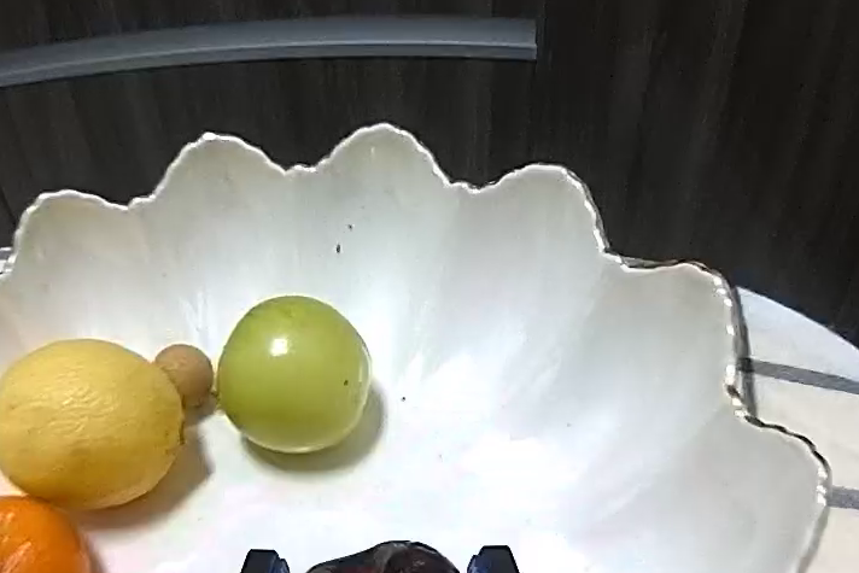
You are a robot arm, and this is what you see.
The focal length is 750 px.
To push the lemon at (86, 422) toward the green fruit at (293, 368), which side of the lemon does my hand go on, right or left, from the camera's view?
Left.

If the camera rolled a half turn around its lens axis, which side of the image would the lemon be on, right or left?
Right.

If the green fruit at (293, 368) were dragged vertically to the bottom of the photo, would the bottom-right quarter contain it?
No.

